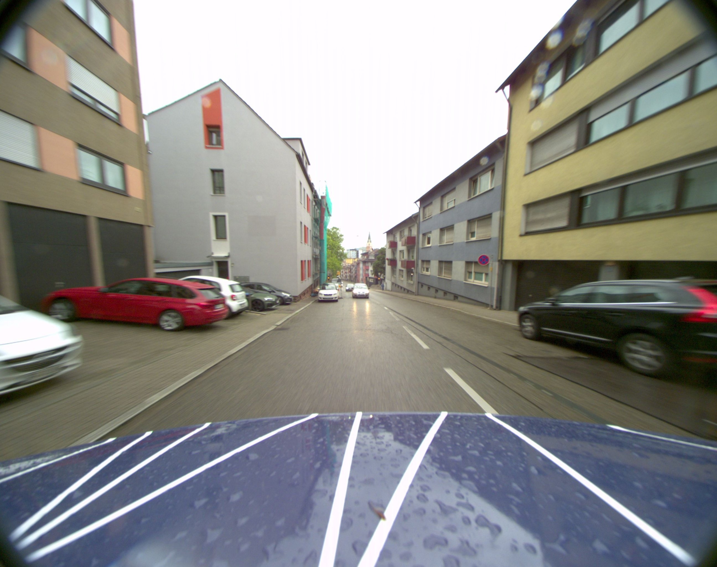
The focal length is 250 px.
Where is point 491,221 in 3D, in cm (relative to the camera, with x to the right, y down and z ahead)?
(772, -380, 1480)

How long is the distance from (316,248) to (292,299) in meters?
14.3

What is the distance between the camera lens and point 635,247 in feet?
23.6

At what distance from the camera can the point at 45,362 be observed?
3.42m

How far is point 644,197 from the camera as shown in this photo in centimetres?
758

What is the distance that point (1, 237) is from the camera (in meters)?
6.43

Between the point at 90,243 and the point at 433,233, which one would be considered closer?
the point at 90,243

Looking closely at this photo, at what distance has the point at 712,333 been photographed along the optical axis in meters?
3.56

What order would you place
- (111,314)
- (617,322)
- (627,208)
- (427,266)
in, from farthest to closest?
(427,266), (627,208), (111,314), (617,322)

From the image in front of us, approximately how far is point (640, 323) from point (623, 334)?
36 centimetres

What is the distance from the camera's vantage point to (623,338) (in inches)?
184

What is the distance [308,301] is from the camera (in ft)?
70.1

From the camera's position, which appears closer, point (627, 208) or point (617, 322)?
point (617, 322)

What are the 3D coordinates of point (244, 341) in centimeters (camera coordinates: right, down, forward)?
(-331, 158, 719)

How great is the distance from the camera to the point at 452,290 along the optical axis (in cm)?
1969

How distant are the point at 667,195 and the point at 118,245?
18255mm

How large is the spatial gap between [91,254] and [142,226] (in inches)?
107

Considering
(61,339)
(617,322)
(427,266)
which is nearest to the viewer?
(61,339)

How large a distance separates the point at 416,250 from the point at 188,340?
25.4 metres

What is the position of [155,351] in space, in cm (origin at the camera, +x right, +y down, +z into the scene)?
(-488, 154, 599)

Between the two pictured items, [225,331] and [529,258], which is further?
[529,258]

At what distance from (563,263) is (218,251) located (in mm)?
20409

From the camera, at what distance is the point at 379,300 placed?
72.3ft
